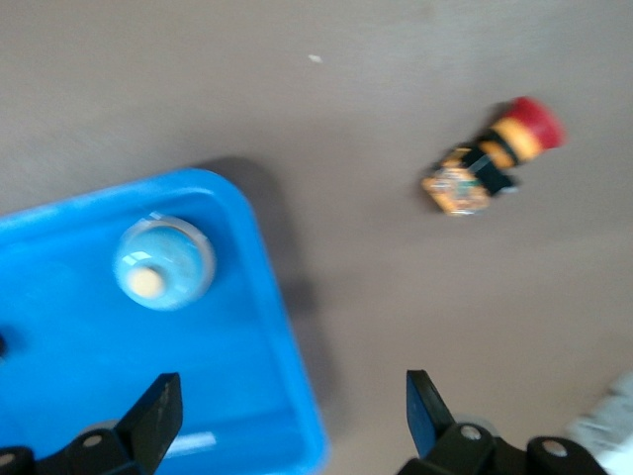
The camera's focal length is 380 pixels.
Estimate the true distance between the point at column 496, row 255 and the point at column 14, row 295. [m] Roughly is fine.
0.36 metres
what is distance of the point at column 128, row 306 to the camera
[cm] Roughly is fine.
29 centimetres
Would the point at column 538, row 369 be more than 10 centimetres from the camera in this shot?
yes
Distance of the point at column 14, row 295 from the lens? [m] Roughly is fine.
0.29 metres
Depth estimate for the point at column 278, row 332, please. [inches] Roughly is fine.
10 inches
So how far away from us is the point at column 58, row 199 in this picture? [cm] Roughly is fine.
27 centimetres
